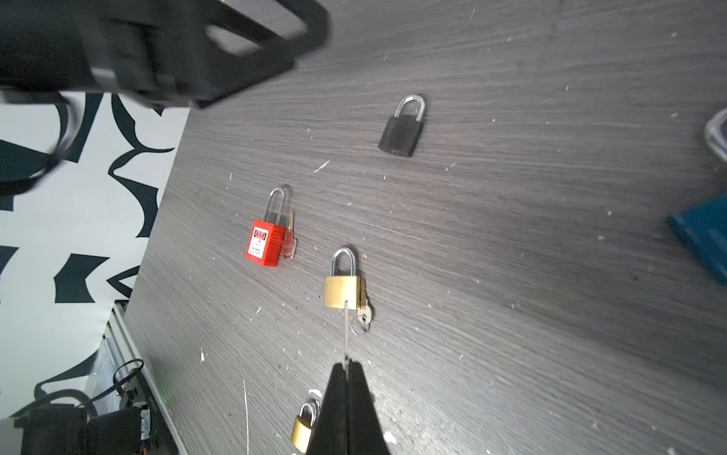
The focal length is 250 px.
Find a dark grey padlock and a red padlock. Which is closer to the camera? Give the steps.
Dark grey padlock: at (402, 130), depth ≈ 22.6 cm
Red padlock: at (266, 237), depth ≈ 29.0 cm
Comparison: 22.6 < 29.0
Closer to the camera: dark grey padlock
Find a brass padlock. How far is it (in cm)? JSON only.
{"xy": [344, 286], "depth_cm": 23.0}
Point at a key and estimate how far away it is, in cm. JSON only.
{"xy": [289, 242], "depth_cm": 29.3}
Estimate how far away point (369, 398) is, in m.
0.073
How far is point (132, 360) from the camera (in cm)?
43.5
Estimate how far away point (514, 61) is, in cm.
19.5
